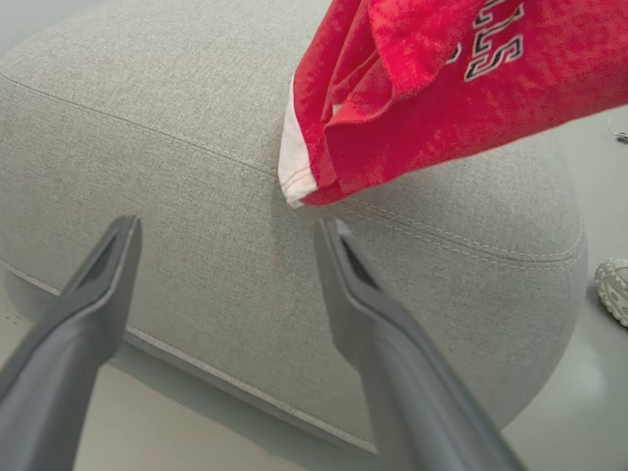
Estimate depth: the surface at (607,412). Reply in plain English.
Its depth is about 680 millimetres.

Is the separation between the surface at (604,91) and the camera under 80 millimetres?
No.

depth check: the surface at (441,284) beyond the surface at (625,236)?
No.

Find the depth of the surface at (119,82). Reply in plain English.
Around 326 millimetres.

